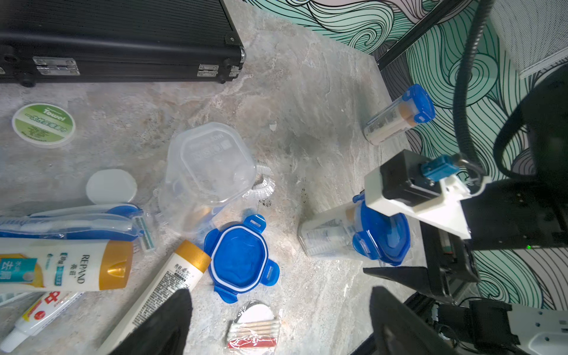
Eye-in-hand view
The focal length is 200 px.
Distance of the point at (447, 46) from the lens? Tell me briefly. The point at (447, 46) sits 64.1 cm from the camera.
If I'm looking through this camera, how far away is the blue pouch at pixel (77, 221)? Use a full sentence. From the lens, the blue pouch at pixel (77, 221) is about 19.1 cm away.
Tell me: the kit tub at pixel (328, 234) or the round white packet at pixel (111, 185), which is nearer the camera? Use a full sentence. The nearer to the camera, of the kit tub at pixel (328, 234) and the round white packet at pixel (111, 185), is the round white packet.
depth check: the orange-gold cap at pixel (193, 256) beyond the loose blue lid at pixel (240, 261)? No
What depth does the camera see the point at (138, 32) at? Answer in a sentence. The camera's distance to the point at (138, 32) comes out to 24.2 cm.
